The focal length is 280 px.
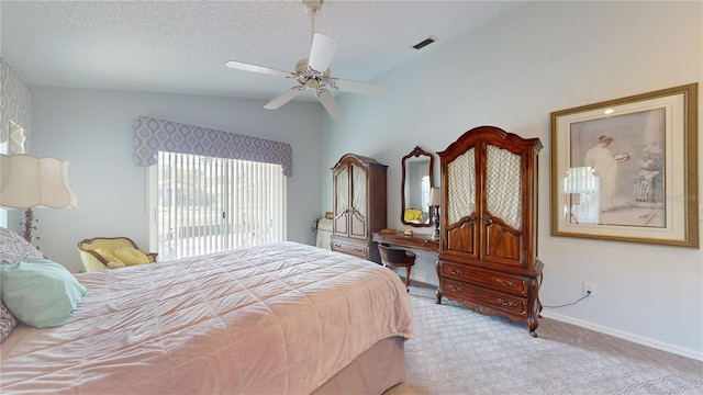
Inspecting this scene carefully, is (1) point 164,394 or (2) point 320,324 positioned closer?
(1) point 164,394

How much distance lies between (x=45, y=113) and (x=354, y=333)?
13.9ft

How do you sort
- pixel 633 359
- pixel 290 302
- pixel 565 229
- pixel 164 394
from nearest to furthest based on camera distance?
1. pixel 164 394
2. pixel 290 302
3. pixel 633 359
4. pixel 565 229

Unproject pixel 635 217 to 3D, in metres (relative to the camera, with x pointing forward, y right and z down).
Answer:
(2.42, 2.45, 0.18)

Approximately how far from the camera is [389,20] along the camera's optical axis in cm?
287

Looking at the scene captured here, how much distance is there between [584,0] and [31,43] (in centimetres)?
494

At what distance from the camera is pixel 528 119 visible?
3018 millimetres

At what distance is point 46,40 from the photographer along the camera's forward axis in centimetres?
235

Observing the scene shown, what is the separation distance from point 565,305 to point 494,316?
68 centimetres

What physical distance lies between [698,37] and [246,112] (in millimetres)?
4985

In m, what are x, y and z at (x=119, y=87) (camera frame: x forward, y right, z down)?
(3.46, -2.87, -1.36)

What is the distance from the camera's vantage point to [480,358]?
7.17 ft

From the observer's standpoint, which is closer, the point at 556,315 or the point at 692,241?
the point at 692,241

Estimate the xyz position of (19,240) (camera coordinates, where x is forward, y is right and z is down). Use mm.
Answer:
(1626, -1928, 252)

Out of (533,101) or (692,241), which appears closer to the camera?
(692,241)

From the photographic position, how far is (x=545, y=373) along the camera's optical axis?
1.99 m

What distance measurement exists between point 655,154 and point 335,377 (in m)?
3.03

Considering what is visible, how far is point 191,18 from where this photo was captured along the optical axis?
2.34 metres

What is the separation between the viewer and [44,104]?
320 centimetres

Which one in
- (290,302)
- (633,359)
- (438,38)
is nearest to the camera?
(290,302)

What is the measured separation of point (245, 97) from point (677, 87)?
4.88 metres

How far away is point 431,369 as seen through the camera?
2053 millimetres

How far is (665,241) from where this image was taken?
2275mm
